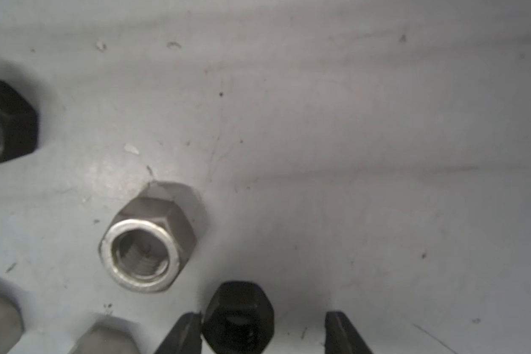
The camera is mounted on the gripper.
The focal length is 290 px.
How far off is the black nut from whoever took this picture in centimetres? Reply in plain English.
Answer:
I'd estimate 9.0 cm.
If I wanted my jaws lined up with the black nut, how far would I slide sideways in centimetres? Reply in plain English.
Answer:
Estimate: 0.8 cm left.
